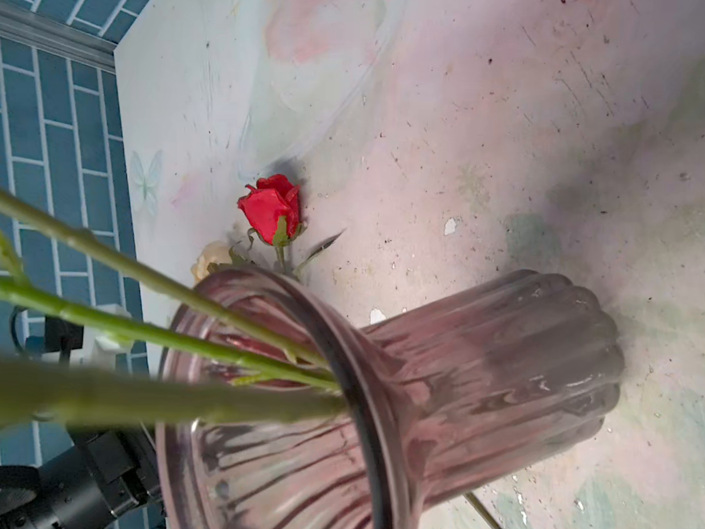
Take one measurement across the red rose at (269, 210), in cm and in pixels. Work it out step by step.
Real span ≈ 5.2 cm
Endpoints: (250, 224), (298, 191)
Span in pixels = √((298 - 250)² + (224 - 191)²) = 58 px
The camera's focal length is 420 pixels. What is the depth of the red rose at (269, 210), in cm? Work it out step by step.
Distance = focal length · real span / span in pixels = 420 · 5.2 / 58 = 37.7 cm
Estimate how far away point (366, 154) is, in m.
0.363
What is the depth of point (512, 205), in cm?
28.6
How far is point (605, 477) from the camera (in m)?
0.260
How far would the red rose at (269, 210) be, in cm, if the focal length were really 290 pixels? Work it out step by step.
Distance = focal length · real span / span in pixels = 290 · 5.2 / 58 = 26.0 cm
